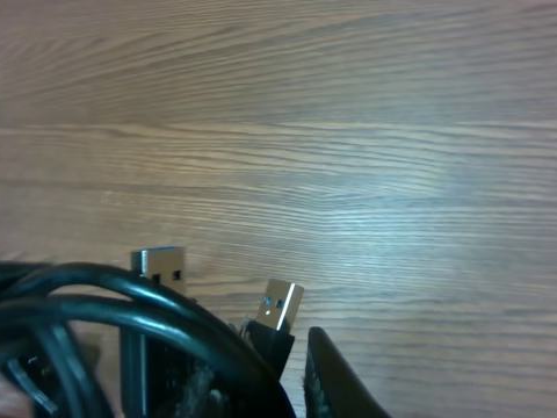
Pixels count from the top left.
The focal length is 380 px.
less depth (the point at (x=530, y=184) vs the point at (x=308, y=102)):
The point at (x=530, y=184).
camera range to the point at (x=94, y=67):
0.49m.
farther-by the point at (x=142, y=24) vs the point at (x=165, y=237):
0.06m.
range the point at (x=530, y=184) to the point at (x=165, y=237):
0.36m.
estimated depth of the point at (x=474, y=43):
0.36m.
estimated 3D distance, the point at (x=188, y=78) to the point at (x=142, y=24):
0.11m.
range the point at (x=94, y=67) to the point at (x=474, y=43):
0.45m.
the point at (x=188, y=78) z-depth:
0.44m.
